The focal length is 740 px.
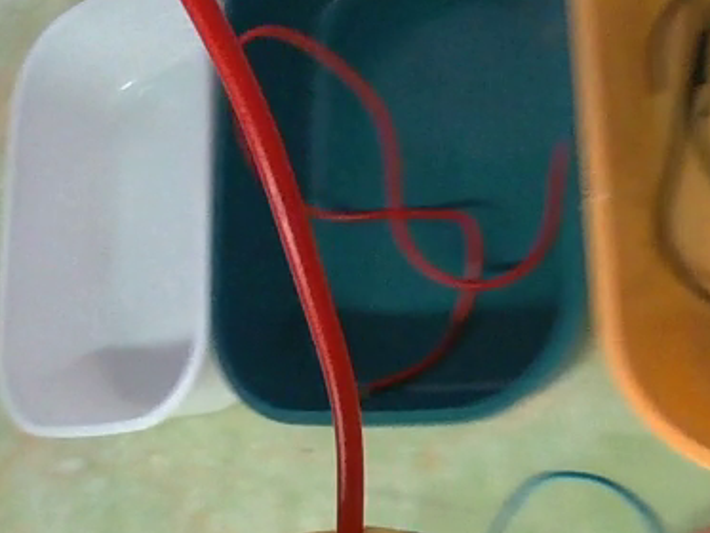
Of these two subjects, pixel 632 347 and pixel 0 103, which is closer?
pixel 632 347

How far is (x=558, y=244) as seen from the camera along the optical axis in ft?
1.015

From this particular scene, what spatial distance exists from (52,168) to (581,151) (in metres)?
0.332

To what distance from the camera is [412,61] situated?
0.367 metres

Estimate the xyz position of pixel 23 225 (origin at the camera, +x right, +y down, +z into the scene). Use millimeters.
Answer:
(-195, -24, 431)

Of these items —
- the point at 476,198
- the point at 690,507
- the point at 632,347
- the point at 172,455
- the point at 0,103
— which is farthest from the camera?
the point at 0,103

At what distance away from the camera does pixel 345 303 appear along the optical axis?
14.28 inches

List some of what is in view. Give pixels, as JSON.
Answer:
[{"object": "looping red strand", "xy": [417, 223]}, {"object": "held red cable", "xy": [275, 204]}]

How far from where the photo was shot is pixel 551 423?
0.303 meters

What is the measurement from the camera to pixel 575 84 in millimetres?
255

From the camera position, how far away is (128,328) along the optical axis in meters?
0.445

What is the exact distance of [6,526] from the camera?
1.572 feet

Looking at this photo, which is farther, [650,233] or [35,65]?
[35,65]

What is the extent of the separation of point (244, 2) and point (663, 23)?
0.190 m

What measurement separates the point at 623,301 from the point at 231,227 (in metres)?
0.176

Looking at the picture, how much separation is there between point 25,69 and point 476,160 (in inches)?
11.20

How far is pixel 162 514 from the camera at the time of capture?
407mm

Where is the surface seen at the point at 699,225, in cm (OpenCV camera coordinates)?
(12.9, -1.5, 28.1)
